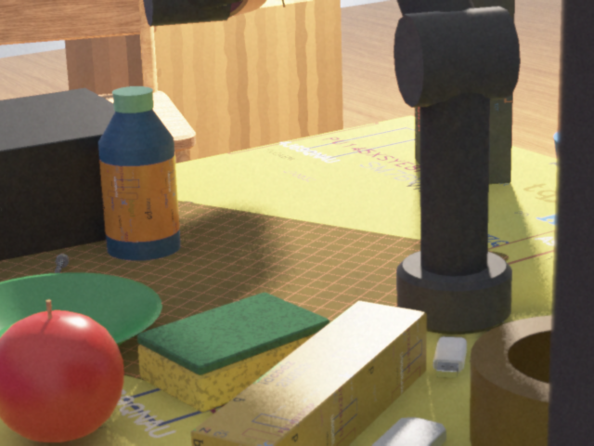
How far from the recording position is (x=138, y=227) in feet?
3.24

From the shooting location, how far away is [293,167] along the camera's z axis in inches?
47.98

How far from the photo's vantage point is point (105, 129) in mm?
991

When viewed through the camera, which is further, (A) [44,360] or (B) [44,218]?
(B) [44,218]

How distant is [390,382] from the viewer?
750mm

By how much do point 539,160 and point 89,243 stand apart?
0.43 metres

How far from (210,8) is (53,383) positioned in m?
0.42

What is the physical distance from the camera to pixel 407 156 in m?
1.24

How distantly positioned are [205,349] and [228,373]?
0.02 metres

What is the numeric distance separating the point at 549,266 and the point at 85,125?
371 mm

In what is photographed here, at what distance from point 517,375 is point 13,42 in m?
2.25

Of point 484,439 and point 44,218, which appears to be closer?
point 484,439

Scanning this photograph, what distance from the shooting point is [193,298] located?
920 mm

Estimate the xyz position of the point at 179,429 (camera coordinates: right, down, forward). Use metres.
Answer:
(-0.065, 0.114, 0.736)

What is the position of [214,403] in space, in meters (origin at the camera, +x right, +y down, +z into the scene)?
(-0.047, 0.102, 0.756)

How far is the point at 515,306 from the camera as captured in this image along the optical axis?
891 millimetres

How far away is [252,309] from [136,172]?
20.0cm

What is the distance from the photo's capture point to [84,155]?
1.01 meters

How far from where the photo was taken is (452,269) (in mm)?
847

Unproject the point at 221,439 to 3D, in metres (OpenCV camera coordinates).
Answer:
(-0.036, 0.105, 0.644)
